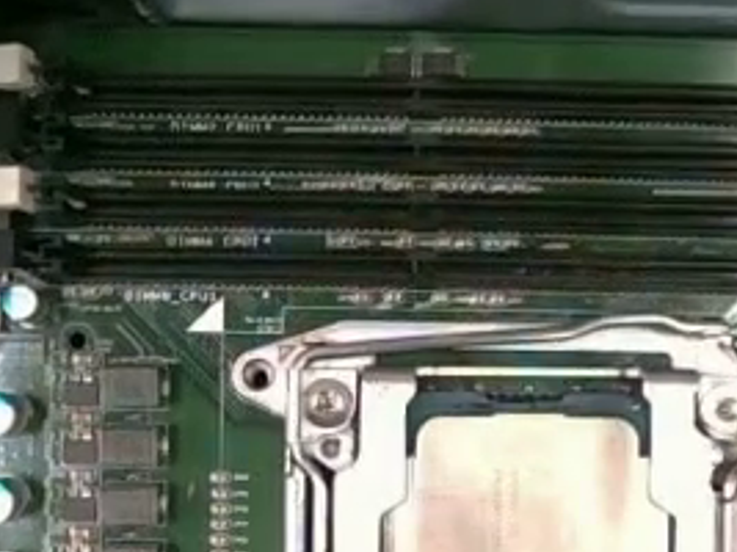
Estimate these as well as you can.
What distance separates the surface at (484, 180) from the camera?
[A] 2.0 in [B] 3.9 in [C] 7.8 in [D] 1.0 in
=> [C]
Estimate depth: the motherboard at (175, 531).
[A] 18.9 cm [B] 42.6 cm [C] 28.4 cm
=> [A]
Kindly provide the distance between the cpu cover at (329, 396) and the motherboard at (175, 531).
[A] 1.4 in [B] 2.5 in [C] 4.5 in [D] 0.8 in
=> [A]
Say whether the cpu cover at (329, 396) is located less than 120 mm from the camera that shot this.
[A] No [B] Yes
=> [A]
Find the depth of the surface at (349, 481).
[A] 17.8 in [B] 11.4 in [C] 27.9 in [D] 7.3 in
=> [D]
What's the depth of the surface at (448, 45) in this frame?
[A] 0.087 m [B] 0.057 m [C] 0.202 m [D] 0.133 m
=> [C]
